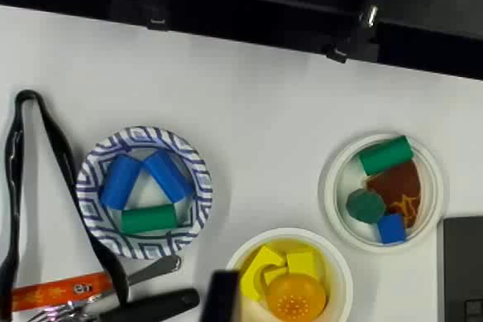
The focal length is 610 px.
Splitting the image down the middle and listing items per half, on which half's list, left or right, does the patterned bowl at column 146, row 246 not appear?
Right

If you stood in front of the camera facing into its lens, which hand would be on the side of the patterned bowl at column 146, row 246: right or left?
Right

